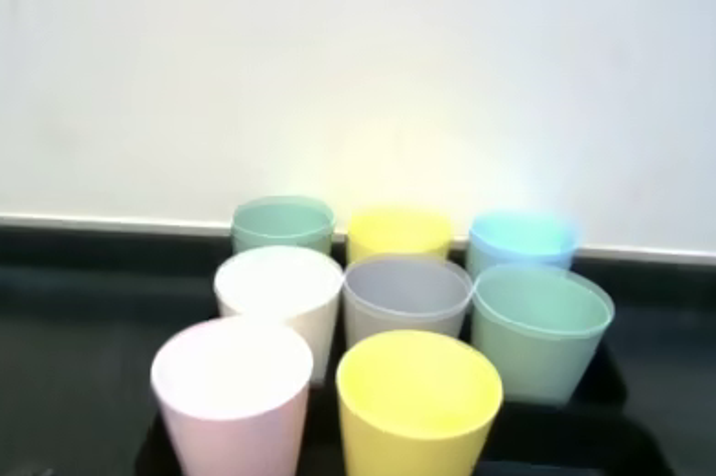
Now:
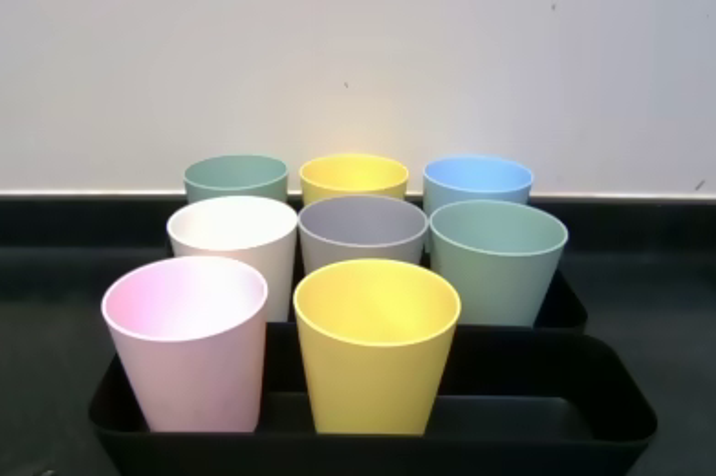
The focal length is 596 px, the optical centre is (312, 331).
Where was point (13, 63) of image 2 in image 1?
[72, 99]
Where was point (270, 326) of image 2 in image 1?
[311, 393]
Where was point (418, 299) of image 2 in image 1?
[459, 384]
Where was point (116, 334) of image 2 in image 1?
[162, 401]
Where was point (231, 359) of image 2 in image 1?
[272, 435]
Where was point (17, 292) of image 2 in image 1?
[65, 320]
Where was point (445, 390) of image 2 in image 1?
[482, 464]
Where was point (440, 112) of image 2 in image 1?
[488, 165]
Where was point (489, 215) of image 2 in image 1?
[534, 287]
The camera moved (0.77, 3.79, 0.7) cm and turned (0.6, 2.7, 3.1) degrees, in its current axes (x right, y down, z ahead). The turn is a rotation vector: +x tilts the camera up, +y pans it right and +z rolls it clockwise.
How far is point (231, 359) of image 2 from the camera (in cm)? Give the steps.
Same point in image 1: (272, 435)
Lens distortion: small
Corrected for the turn = (272, 435) rotated by (-0.6, -2.7, -3.1) degrees = (249, 445)
Disparity in y = 445 - 359 = 86 px
Pixels from centre = 445 - 331 = 114 px
Depth = (focal length * move down - pixels from centre * move ahead) / disparity = (596 * 3.79 - 114 * 0.7) / 86 = (2258.84 - 79.8) / 86 = 2179.04 / 86 = 25.3 cm
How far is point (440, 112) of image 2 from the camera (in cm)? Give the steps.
Same point in image 1: (488, 165)
Lens distortion: small
Corrected for the turn = (488, 165) rotated by (-0.6, -2.7, -3.1) degrees = (449, 165)
Disparity in y = 165 - 112 = 53 px
Pixels from centre = 165 - 331 = -166 px
Depth = (focal length * move down - pixels from centre * move ahead) / disparity = (596 * 3.79 - (-166) * 0.7) / 53 = (2258.84 - (-116.2)) / 53 = 2375.04 / 53 = 44.8 cm
